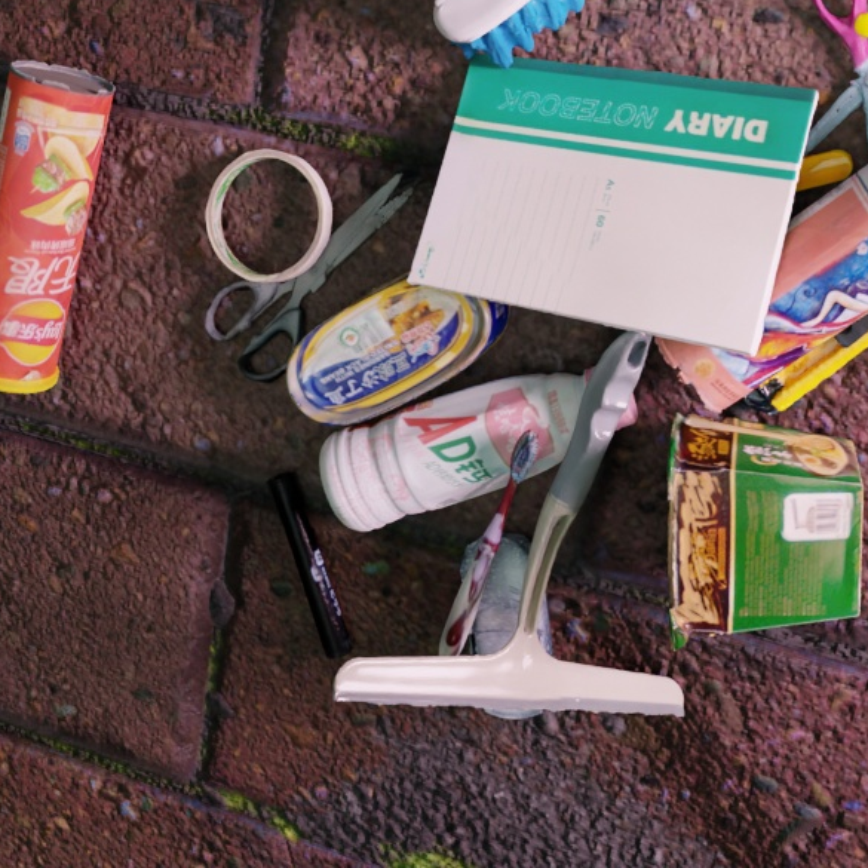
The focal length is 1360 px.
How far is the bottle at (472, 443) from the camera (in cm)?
85.0
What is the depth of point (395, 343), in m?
0.84
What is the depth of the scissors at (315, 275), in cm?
89.3
